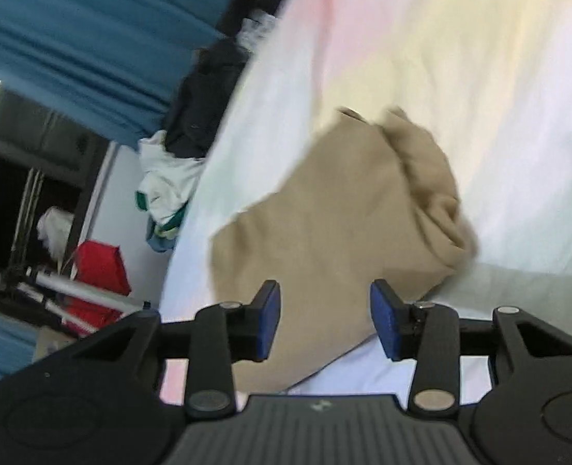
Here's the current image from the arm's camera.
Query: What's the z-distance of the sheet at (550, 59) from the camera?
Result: 8.0 inches
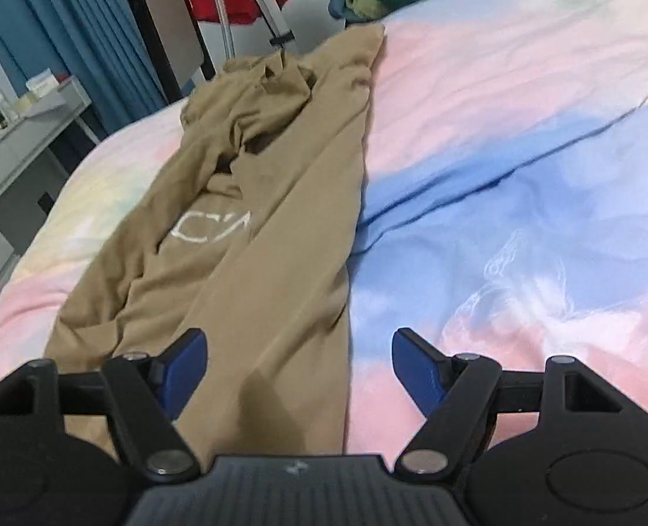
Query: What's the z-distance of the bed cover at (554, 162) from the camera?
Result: 10.9 inches
